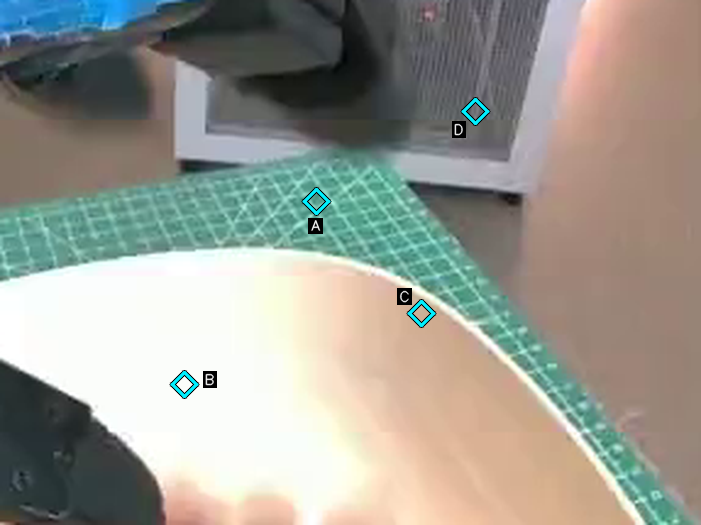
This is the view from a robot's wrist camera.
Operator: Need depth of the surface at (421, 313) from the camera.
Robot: Around 31.7 cm.
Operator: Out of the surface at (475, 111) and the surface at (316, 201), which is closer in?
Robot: The surface at (316, 201) is nearer.
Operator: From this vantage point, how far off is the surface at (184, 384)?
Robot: The camera is 33.2 cm from the surface at (184, 384).
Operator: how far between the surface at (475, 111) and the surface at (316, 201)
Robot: Somewhere around 124.1 cm.
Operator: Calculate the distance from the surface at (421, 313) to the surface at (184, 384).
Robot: My estimate is 8.5 cm.
